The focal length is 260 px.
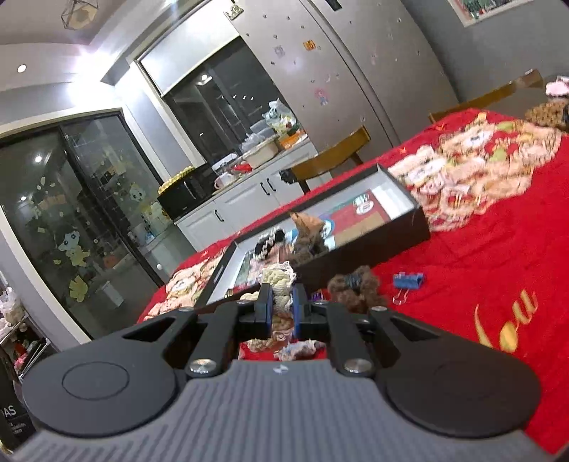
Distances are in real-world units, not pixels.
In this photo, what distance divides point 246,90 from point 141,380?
242.2cm

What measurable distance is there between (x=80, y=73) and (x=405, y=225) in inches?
110.42

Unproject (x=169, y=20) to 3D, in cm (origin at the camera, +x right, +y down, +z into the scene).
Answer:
(-106.1, -194.7, 176.7)

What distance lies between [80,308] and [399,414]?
1.80m

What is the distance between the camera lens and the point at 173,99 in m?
2.23

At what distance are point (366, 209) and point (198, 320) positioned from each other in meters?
0.34

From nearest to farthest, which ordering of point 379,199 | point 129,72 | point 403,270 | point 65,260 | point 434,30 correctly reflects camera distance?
1. point 403,270
2. point 379,199
3. point 434,30
4. point 65,260
5. point 129,72

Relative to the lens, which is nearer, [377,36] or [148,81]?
[377,36]

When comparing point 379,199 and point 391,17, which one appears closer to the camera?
point 379,199

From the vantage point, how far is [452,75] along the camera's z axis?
3.666 feet

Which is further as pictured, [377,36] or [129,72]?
[129,72]

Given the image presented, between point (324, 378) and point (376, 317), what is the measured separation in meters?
0.04

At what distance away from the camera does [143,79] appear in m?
2.06

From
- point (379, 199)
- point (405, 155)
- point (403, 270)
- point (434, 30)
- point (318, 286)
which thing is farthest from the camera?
point (434, 30)

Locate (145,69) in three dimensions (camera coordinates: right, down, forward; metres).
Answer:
(-1.360, -1.569, 2.069)

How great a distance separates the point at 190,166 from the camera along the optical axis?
7.386 ft

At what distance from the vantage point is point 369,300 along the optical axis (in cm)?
20.8

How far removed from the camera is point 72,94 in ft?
5.17

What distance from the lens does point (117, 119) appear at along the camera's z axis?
2.15 m

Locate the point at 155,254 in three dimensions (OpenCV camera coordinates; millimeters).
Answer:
(-1045, 235, 2022)

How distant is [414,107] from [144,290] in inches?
86.48

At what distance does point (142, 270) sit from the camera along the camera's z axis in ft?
6.09

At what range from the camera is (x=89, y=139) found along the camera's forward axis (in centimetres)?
176.4
